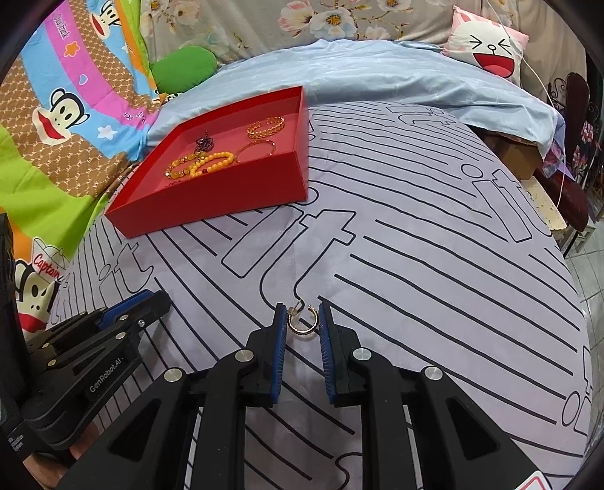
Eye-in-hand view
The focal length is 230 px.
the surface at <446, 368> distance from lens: 10 centimetres
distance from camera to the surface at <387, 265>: 15 centimetres
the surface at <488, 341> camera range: 10 centimetres
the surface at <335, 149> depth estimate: 24 centimetres
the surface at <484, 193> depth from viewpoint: 16 centimetres
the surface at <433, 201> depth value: 17 centimetres
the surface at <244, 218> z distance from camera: 20 centimetres
